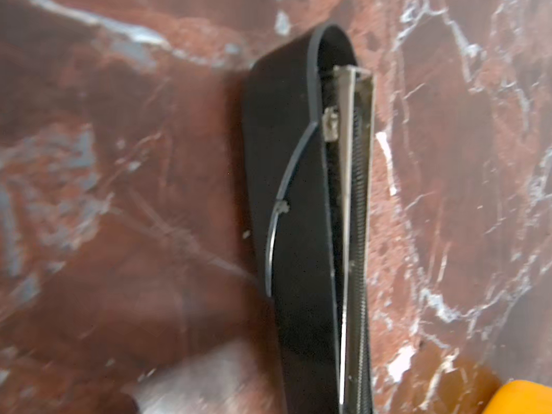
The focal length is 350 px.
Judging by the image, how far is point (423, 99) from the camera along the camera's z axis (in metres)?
0.17

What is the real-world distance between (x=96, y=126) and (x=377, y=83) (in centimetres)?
10.9

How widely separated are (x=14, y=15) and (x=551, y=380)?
45.2 centimetres

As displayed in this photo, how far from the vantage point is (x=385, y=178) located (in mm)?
155

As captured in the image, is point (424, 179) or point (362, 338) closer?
point (362, 338)

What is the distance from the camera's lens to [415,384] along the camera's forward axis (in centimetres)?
18.3

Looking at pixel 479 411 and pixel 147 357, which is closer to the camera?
pixel 147 357

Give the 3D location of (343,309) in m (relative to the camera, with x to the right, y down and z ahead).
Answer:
(0.018, 0.026, 0.096)

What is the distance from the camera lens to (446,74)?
182mm

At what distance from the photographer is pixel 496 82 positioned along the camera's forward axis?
0.719 ft

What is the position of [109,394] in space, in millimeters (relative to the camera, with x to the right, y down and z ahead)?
(-43, 45, 83)

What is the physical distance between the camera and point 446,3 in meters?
0.18

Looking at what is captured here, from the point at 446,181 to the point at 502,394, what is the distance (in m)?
0.15

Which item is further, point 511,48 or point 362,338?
point 511,48

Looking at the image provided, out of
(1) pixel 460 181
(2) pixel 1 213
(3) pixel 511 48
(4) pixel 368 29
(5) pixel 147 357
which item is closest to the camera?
(2) pixel 1 213

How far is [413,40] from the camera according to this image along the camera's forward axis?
0.533 feet

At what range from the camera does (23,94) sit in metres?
0.07

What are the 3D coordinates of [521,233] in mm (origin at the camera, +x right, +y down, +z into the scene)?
(168, 18, 263)

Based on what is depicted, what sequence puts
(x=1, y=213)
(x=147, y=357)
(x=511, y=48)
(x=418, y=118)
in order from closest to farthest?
(x=1, y=213) → (x=147, y=357) → (x=418, y=118) → (x=511, y=48)

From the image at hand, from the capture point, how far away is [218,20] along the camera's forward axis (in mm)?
100

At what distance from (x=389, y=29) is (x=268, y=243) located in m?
0.10

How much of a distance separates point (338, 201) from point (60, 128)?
6.8 centimetres

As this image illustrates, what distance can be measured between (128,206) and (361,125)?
0.06 meters
